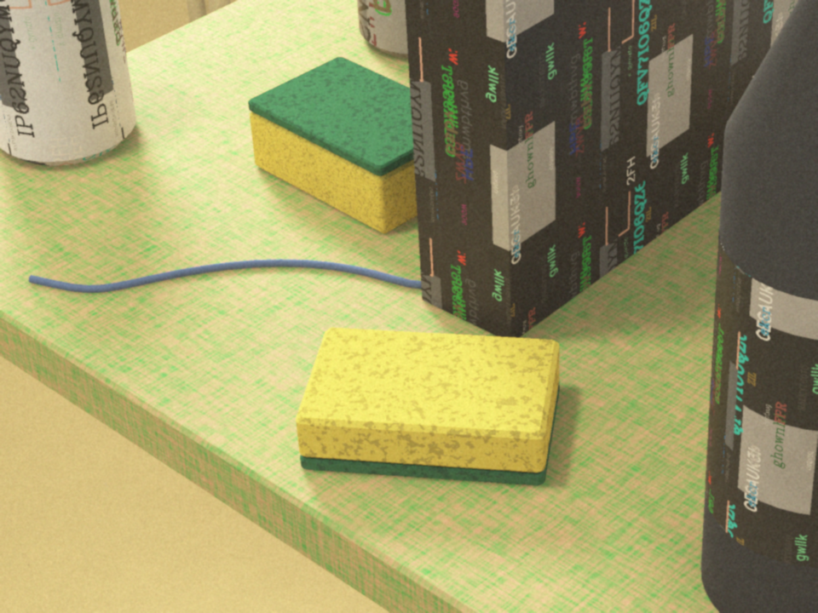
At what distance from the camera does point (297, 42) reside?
1.049m

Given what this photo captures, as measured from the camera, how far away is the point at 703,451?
2.432ft

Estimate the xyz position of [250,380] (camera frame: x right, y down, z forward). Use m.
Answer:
(-0.068, 0.032, 0.795)

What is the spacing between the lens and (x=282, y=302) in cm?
84.1

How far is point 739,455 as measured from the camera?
0.620 m

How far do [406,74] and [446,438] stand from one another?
341 mm

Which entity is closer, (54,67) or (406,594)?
(406,594)

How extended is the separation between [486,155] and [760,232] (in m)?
0.211

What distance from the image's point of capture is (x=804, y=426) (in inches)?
23.41

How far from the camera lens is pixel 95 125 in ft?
3.080

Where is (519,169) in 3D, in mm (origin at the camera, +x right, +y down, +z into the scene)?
(45, -57, 761)

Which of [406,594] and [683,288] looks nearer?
[406,594]

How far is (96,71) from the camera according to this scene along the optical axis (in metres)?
0.925

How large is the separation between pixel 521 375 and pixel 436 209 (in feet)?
0.308

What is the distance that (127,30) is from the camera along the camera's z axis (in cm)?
285.1

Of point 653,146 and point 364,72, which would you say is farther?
point 364,72

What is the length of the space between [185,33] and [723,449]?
0.538 metres
